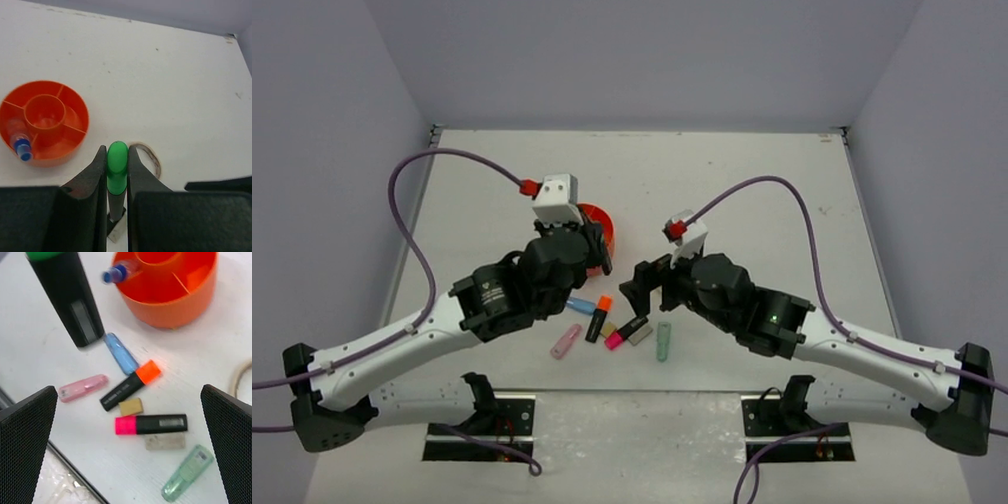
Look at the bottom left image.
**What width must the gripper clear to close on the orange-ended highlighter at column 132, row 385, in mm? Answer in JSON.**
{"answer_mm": 26}

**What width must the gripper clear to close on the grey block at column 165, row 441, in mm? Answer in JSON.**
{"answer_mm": 22}

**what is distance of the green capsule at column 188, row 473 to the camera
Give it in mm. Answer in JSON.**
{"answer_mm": 317}

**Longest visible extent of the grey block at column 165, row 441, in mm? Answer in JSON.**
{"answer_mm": 55}

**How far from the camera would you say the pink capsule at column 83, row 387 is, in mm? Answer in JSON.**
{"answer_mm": 401}

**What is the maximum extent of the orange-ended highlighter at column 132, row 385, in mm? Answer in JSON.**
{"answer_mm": 105}

